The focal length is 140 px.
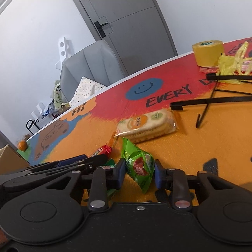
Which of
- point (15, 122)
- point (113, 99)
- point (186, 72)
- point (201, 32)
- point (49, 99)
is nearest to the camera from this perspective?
point (186, 72)

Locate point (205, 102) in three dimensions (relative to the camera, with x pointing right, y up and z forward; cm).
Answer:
(12.1, 3.7, 19.7)

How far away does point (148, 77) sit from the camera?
375 mm

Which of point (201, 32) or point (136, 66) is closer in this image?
point (201, 32)

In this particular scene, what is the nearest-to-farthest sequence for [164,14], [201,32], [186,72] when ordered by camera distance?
[186,72] → [201,32] → [164,14]

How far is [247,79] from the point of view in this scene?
180 millimetres

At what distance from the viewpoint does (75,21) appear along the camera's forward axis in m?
1.360

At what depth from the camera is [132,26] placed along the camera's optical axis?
1.458 metres

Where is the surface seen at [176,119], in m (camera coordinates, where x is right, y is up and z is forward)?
(0.076, 0.010, 0.209)

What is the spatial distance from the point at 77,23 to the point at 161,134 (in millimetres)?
1851

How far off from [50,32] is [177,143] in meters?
2.011

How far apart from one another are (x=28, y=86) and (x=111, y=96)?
81.41 inches

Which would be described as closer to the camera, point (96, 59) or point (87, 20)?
point (96, 59)

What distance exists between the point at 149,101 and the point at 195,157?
0.161 m

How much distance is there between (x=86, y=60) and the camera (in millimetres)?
925

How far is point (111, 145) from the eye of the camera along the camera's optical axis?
233 millimetres

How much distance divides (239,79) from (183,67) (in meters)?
0.165

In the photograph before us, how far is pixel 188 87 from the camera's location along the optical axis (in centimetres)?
25.6

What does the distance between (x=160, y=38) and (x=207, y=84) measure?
1.701 m

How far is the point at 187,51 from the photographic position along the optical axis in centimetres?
130.1

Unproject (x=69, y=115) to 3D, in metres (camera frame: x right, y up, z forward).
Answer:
(-0.185, 0.034, 0.447)

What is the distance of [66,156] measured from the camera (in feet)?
0.921
